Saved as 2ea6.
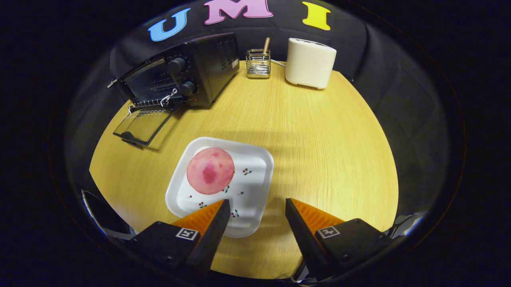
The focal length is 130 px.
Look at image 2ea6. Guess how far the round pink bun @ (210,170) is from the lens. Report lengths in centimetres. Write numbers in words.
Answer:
Twenty centimetres.
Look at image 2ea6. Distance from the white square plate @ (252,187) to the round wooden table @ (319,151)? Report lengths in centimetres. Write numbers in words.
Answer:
Fourteen centimetres.
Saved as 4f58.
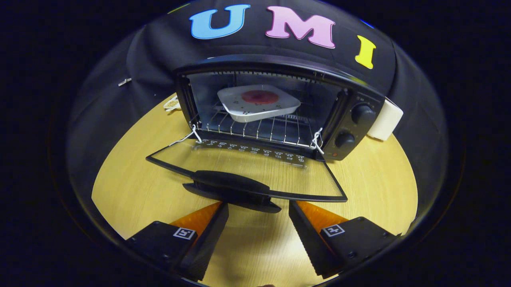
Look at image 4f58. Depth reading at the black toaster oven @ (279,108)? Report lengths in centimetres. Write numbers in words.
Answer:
Twenty-two centimetres.
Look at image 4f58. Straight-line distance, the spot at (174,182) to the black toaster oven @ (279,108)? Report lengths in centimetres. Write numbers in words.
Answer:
Twenty-five centimetres.
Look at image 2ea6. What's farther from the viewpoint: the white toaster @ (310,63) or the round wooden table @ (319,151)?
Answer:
The white toaster.
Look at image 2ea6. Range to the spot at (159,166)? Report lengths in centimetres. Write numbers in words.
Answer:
Twenty-one centimetres.
